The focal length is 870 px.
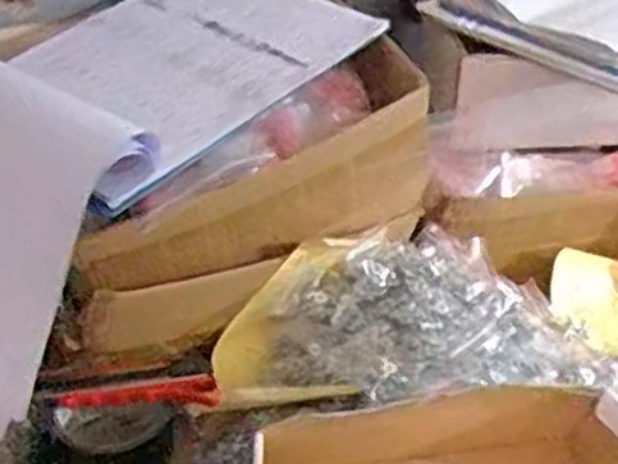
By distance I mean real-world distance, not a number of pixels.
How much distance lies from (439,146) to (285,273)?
0.23 m

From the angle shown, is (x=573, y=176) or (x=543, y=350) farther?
(x=573, y=176)

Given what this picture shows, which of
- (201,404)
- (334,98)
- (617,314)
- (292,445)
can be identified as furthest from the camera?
(617,314)

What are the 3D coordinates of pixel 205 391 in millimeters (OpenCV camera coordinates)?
(-77, 118, 640)

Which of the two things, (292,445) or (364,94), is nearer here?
(292,445)

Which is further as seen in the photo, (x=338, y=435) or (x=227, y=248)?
(x=227, y=248)

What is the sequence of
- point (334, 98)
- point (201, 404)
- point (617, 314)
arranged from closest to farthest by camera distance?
point (201, 404) → point (334, 98) → point (617, 314)

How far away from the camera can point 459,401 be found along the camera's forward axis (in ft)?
1.93

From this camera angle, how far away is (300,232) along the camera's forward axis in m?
0.68

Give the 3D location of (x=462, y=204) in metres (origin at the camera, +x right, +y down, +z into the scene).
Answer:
(0.135, -0.024, 0.778)

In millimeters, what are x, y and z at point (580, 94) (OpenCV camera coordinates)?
(255, -129, 838)

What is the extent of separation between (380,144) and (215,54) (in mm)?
165

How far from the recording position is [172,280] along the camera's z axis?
0.65 meters

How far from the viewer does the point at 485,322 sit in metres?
0.67

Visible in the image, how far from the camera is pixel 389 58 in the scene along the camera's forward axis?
0.77m

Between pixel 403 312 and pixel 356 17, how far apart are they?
254 mm

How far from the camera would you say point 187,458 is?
64.9 cm

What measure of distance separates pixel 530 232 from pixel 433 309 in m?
0.18

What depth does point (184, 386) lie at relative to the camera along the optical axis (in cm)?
64.3

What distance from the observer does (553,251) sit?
2.727 feet

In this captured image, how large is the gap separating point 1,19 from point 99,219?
318 mm

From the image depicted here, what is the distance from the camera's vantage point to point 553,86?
829mm

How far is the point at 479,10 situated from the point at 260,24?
10.59 inches
